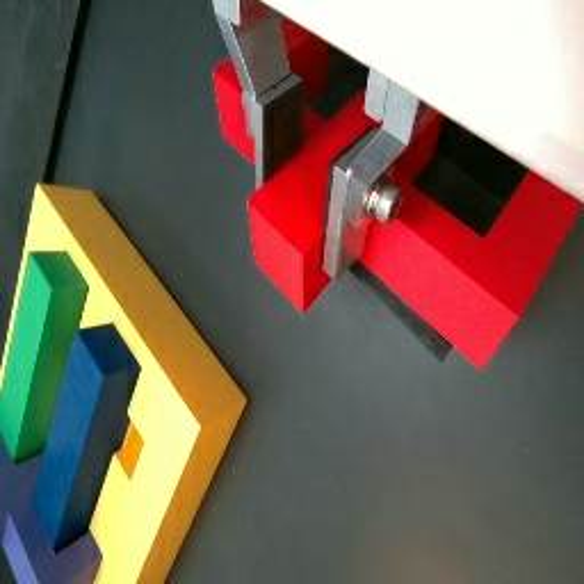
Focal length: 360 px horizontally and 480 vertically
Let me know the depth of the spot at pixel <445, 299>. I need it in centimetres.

14.1 centimetres.

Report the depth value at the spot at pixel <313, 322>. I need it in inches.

9.4 inches.

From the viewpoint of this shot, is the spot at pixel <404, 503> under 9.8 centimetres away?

No.

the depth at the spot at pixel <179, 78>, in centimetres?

29.0 centimetres.

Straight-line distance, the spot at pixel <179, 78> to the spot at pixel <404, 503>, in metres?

0.287 metres.

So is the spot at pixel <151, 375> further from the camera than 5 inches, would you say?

Yes.

